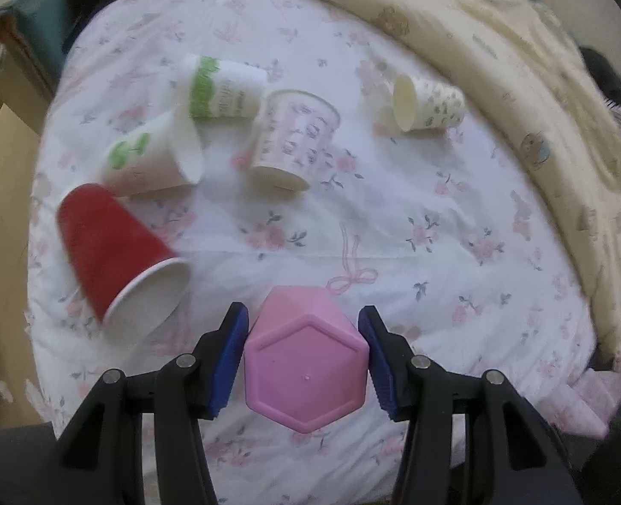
(1) How far is the surface at 366,318 from me, looking through this camera?
A: 0.23 m
B: 0.05 m
C: 0.11 m
Solution: C: 0.11 m
(2) Pick the farther one: the surface at 216,247 or the surface at 442,264.
A: the surface at 442,264
B: the surface at 216,247
Solution: A: the surface at 442,264
(3) Camera-to-surface at 326,263 range?
A: 0.23 m
B: 0.13 m
C: 0.41 m
Solution: A: 0.23 m
(4) what is distance of the surface at 452,300 to the camera
A: 0.08 m
B: 0.14 m
C: 0.25 m
Solution: C: 0.25 m
(5) Pick the nearer of the surface at 197,242 and the surface at 382,171.
A: the surface at 197,242
B: the surface at 382,171
Solution: A: the surface at 197,242
